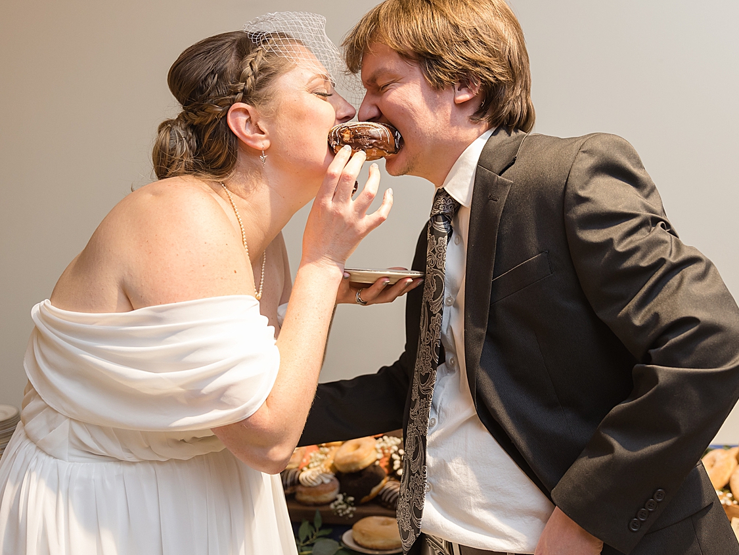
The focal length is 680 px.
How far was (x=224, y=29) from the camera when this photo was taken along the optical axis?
3.15 meters

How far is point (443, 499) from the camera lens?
5.19 feet

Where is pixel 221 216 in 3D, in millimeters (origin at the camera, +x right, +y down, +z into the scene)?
(-306, -126, 1413)

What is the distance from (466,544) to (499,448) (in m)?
0.24

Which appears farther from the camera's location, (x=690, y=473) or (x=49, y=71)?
(x=49, y=71)

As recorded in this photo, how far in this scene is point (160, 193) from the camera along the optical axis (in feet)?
4.68

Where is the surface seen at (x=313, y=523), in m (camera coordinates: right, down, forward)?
(-0.20, 0.89, 2.46)

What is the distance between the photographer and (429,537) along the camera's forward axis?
1.69 metres

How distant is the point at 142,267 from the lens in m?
1.34

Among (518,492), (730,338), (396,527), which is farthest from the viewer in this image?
(396,527)

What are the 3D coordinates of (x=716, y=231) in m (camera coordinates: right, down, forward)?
(1.56, -0.20, 3.01)

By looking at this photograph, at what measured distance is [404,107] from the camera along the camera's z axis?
5.58 feet

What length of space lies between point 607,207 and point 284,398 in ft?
2.40

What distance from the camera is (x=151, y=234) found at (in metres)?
1.35

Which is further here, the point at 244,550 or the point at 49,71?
the point at 49,71

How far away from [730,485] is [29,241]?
3.23 m

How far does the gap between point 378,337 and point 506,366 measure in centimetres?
179

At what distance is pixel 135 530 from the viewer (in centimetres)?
143

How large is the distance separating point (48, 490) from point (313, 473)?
1.19 m

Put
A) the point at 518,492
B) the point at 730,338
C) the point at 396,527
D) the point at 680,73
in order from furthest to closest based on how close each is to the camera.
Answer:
the point at 680,73 → the point at 396,527 → the point at 518,492 → the point at 730,338

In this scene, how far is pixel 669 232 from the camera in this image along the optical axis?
138cm

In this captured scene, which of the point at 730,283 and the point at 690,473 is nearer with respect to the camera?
the point at 690,473

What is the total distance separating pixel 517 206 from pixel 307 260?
1.55 ft
